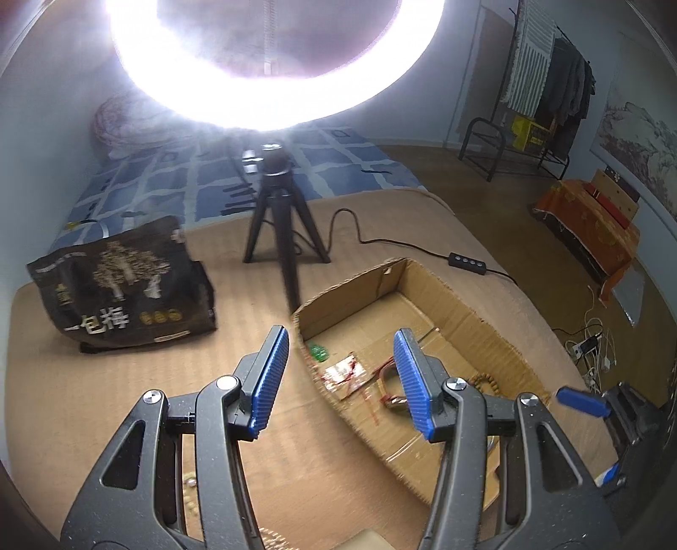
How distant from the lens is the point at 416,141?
1.764m

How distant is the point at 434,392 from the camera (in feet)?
0.230

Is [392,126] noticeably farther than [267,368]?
Yes

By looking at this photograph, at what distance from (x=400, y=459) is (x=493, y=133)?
2.267 m

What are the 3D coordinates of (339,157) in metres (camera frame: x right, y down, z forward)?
(0.002, -0.308, 0.686)

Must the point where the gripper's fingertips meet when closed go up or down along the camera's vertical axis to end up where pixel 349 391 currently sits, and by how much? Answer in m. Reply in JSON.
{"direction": "down", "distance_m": 0.093}

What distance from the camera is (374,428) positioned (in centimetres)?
22.4

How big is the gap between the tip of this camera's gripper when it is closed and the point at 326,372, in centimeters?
15.0

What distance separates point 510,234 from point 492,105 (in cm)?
142.3

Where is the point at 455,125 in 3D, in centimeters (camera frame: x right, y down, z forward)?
(94.1, -114.8, 174.7)

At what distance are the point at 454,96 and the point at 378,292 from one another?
1.983 meters

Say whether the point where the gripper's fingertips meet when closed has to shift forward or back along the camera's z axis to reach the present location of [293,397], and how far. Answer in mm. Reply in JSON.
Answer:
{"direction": "forward", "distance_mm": 113}

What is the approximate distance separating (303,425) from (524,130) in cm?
224.1

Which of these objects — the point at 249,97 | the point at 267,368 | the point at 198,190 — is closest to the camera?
the point at 267,368

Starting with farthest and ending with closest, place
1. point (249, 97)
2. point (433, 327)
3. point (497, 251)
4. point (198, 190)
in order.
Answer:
point (497, 251) > point (198, 190) > point (433, 327) > point (249, 97)

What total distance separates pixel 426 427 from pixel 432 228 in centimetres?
45.3

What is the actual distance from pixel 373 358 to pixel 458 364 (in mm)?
109

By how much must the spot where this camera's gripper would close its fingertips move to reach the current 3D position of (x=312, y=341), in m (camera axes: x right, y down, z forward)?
(-0.029, 0.049, 0.154)

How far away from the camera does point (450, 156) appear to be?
173.1 centimetres

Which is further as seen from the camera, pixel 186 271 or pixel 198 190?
pixel 198 190

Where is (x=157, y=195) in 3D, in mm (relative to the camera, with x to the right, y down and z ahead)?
(-426, -168, 485)

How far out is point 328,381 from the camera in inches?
9.90

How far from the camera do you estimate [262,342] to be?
11.20 inches

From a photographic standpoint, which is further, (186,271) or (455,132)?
(455,132)

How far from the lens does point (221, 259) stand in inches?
14.30

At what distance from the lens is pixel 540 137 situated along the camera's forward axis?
1.473 meters

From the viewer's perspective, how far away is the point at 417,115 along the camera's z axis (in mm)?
1601
